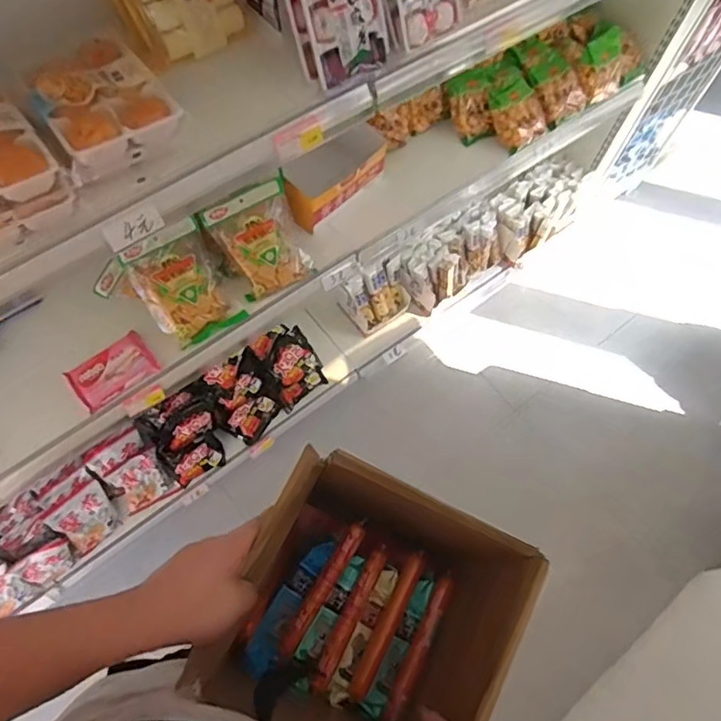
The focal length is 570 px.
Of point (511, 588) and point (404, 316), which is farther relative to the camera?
point (404, 316)

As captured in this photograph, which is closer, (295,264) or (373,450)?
(295,264)

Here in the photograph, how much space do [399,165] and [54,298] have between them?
78.8 cm

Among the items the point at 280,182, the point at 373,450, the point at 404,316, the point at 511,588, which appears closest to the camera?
the point at 511,588

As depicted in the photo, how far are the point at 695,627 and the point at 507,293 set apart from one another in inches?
40.45

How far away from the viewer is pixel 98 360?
3.370ft

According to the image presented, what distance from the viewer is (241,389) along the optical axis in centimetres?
149.2

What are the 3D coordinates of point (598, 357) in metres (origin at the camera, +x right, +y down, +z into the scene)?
(0.771, -0.013, 1.874)

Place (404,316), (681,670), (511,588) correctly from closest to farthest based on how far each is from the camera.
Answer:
1. (511,588)
2. (681,670)
3. (404,316)

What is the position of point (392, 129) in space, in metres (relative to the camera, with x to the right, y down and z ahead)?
(0.070, -0.508, 1.251)

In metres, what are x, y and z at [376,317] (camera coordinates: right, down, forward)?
(0.044, -0.123, 1.629)

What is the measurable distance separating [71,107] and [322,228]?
0.626 meters

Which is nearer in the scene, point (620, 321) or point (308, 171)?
point (308, 171)

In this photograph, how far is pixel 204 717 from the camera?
447 mm

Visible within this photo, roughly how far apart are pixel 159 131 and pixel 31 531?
1.068 m

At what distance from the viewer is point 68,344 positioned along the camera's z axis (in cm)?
102.9

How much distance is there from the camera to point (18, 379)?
100.5 cm

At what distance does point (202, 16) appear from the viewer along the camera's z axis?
2.564 ft

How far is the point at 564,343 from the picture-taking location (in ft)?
6.088

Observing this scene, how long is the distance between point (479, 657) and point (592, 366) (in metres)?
1.483

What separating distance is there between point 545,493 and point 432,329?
2.164ft

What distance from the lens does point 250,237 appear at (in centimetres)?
107.2

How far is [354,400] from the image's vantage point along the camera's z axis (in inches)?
72.19
